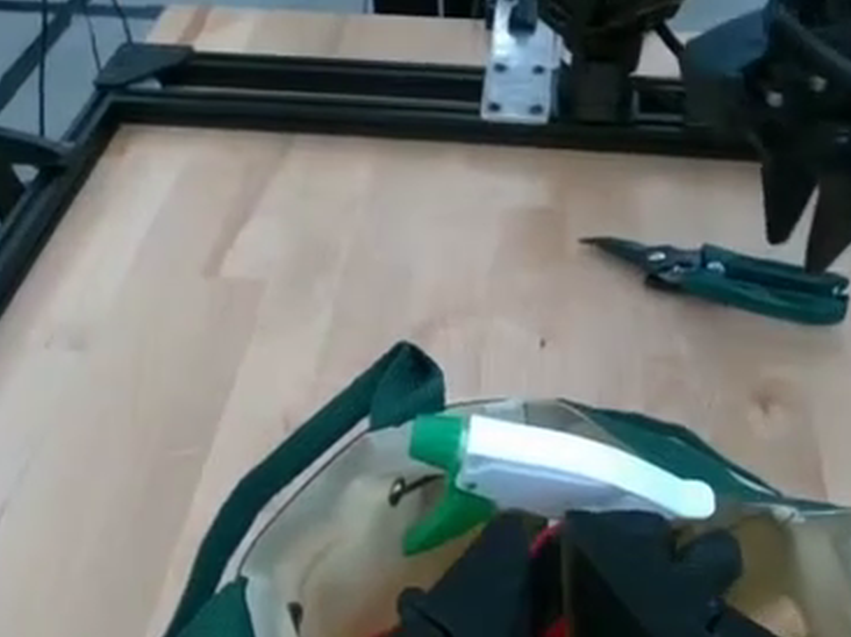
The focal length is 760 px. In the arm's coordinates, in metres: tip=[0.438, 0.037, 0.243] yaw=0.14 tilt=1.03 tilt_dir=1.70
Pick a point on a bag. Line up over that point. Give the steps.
Bag: pixel (807, 556)
Where the gripper would land: below the picture
Offset right in the picture ≈ 0.098 m
Offset up in the picture ≈ 0.059 m
Picture right, in the arm's axes = (cos(yaw), sin(yaw)) = (cos(0.14), sin(0.14)) = (0.990, 0.140)
Picture up, in the arm's axes = (-sin(yaw), cos(yaw)) = (-0.140, 0.990)
Move = offset right × picture right + offset up × picture up = 0.098 × (0.990, 0.140) + 0.059 × (-0.140, 0.990) = (0.089, 0.072) m
Goal = tip + move = (0.438, 0.037) + (0.089, 0.072) = (0.527, 0.109) m
Length of the move = √(0.089² + 0.072²) = 0.114 m
Lined up before moving (within 0.02 m)? 0.114 ≥ 0.02, so no
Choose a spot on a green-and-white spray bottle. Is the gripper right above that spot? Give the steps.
Green-and-white spray bottle: pixel (568, 473)
Where the gripper would land: below the picture
Offset right in the picture ≈ 0.019 m
Offset up in the picture ≈ 0.068 m
Picture right, in the arm's axes = (cos(yaw), sin(yaw)) = (cos(0.14), sin(0.14)) = (0.990, 0.140)
Picture up, in the arm's axes = (-sin(yaw), cos(yaw)) = (-0.140, 0.990)
Move = offset right × picture right + offset up × picture up = 0.019 × (0.990, 0.140) + 0.068 × (-0.140, 0.990) = (0.009, 0.070) m
Goal = tip + move = (0.438, 0.037) + (0.009, 0.070) = (0.447, 0.107) m
Length of the move = √(0.009² + 0.070²) = 0.071 m
Lined up (within 0.02 m)? 0.071 ≥ 0.02, so no
